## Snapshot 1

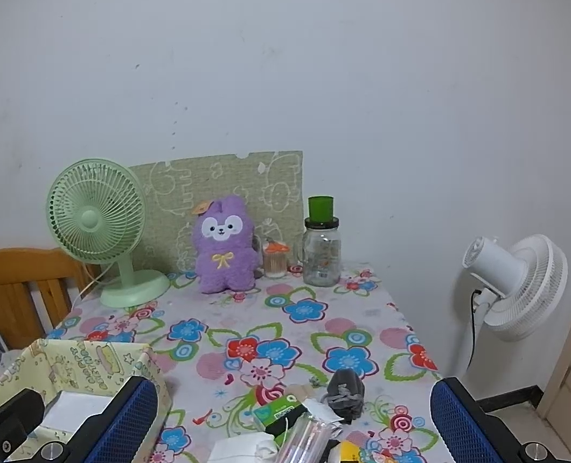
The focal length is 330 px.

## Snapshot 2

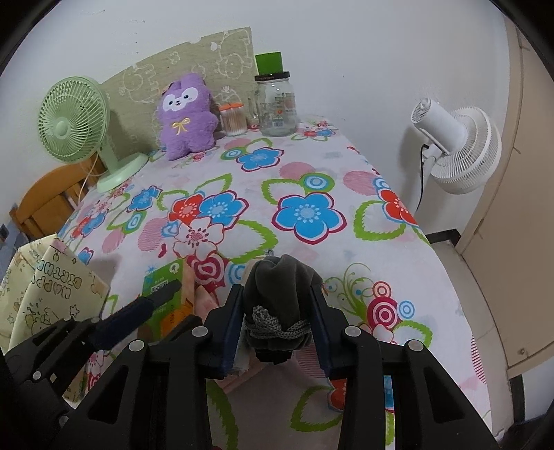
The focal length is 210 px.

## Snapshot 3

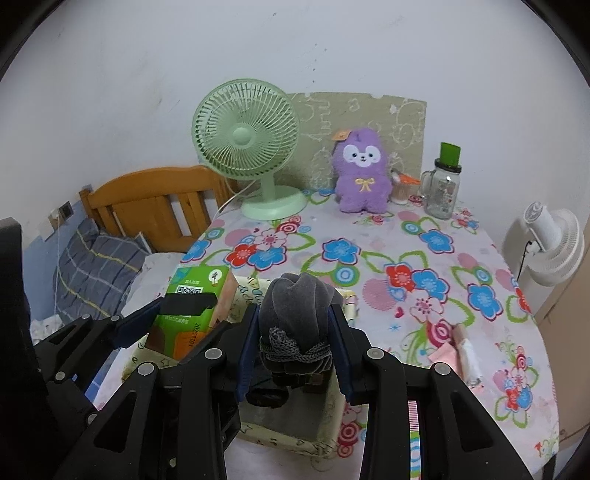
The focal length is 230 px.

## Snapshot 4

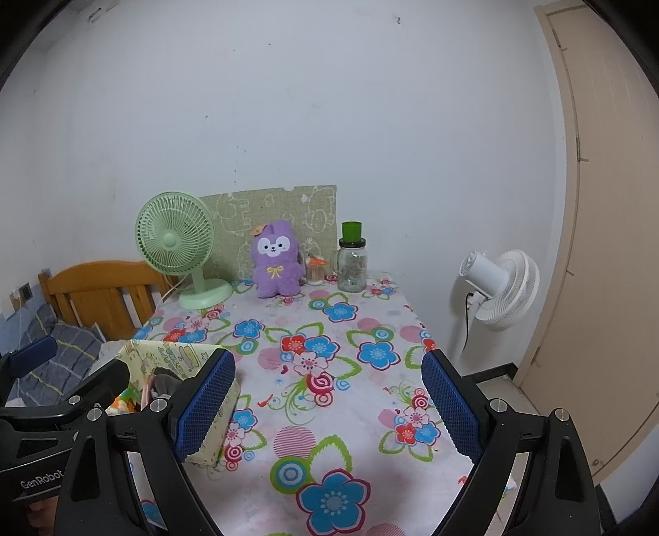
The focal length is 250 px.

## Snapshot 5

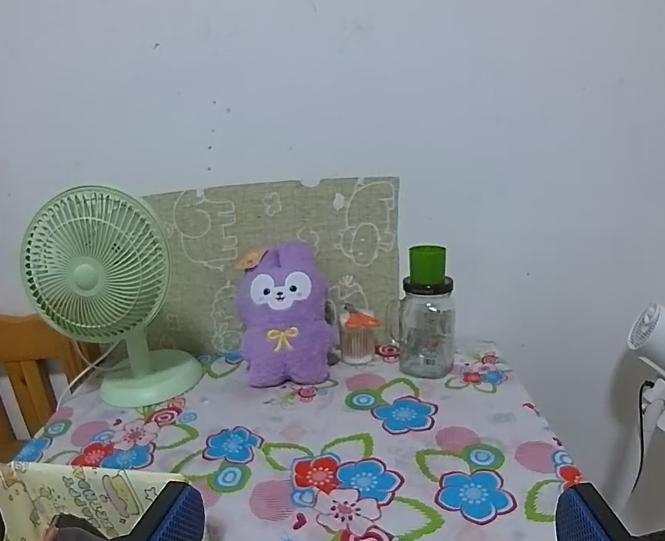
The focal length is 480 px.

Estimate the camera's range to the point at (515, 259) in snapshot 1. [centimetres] The distance from the camera to the point at (515, 259) in snapshot 1 comes out to 67.7 cm.
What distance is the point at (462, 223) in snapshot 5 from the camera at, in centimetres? The distance from the camera to the point at (462, 223) in snapshot 5 comes out to 77.6 cm.
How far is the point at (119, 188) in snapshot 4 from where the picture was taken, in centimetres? From where the picture was taken, the point at (119, 188) in snapshot 4 is about 62.9 cm away.
